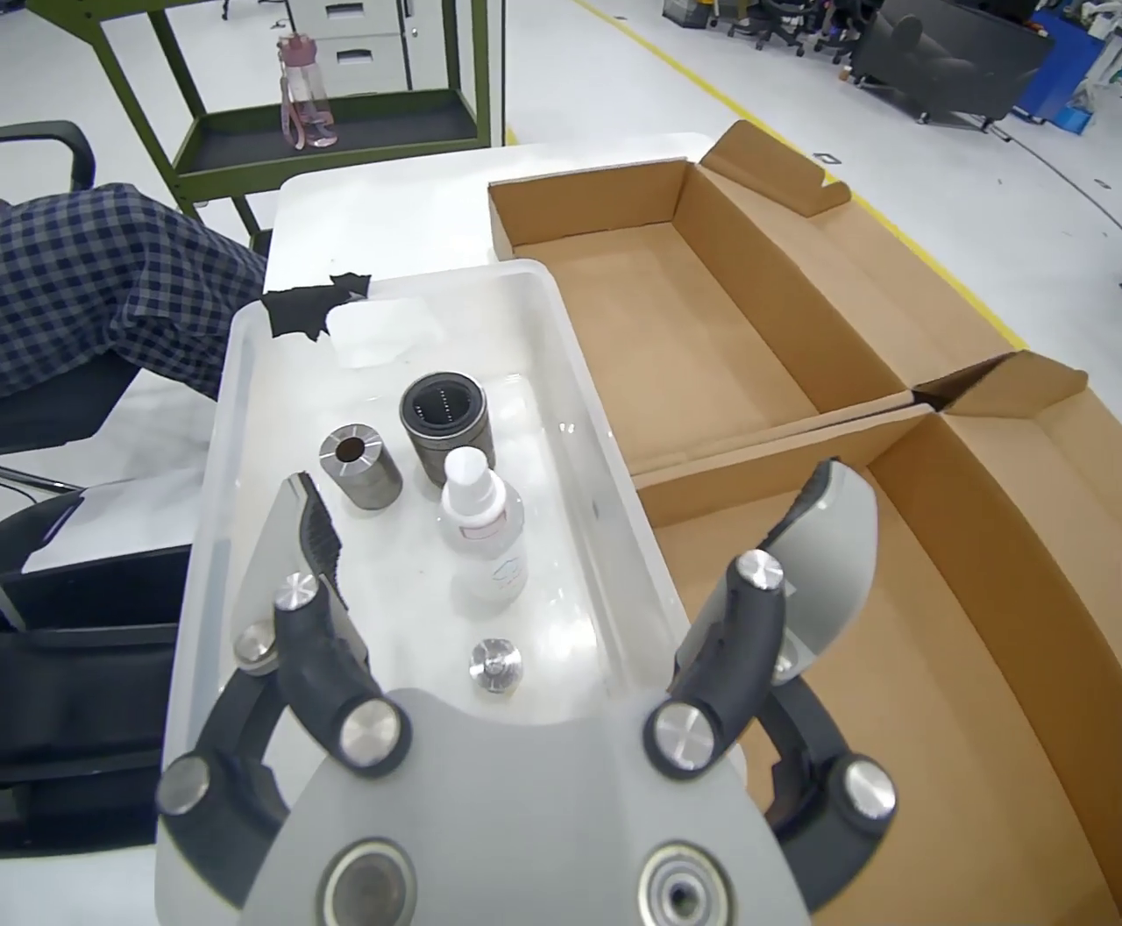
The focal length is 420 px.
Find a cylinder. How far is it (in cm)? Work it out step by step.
Pixel: (356, 458)
Edges: (333, 431), (393, 500)
Apparent size = √((393 - 333)² + (500 - 431)²) = 91 px
Physical size ≈ 5.9 cm
Depth = focal length · physical size / apparent size = 420 · 5.9 / 91 = 27.2 cm
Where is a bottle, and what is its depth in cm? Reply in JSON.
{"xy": [480, 509], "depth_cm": 16.3}
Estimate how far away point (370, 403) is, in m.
0.334
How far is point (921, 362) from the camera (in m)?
0.293
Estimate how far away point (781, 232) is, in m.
0.376
